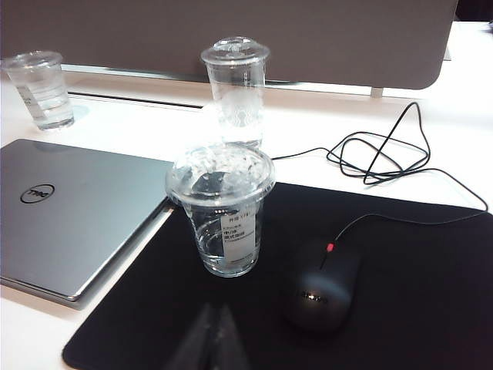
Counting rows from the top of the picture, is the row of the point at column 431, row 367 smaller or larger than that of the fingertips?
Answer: Larger
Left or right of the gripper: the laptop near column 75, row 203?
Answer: Left
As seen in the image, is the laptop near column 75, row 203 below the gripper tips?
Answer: No
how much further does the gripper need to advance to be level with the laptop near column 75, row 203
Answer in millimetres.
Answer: 283 millimetres
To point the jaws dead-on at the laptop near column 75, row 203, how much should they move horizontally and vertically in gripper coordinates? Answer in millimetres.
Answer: Left 208 millimetres / down 161 millimetres
